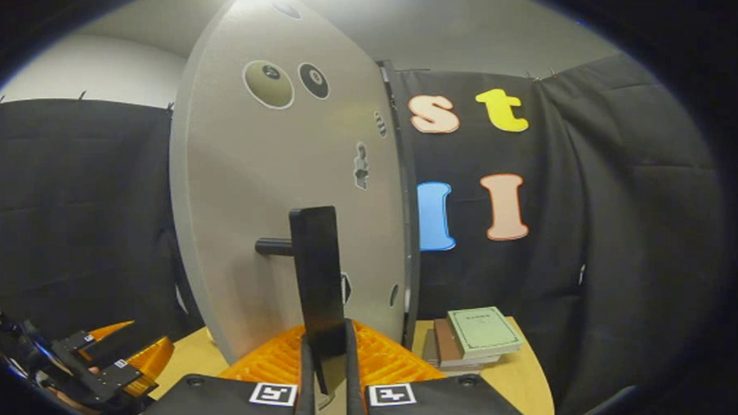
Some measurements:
Give me the depth of the spot at pixel [429, 410]. [meters] Just the number.
0.055
More than 0.04 metres between the camera and the spot at pixel [267, 381]?
yep
Calculate the distance from the spot at pixel [267, 381] to the spot at pixel [195, 377]. [meters] Just the number.
0.028
Report the point-to-point distance between the spot at pixel [418, 363] and the spot at pixel [320, 310]. [meters] Just the number.
0.052
Estimate how far from the lens the spot at pixel [295, 390] is. [meters] Just the number.
0.064
Is the spot at pixel [418, 363] more distant from the camera than 0.043 metres?
yep
The spot at pixel [195, 377] vs the spot at pixel [320, 310]: is the first one farther from the camera?
nope
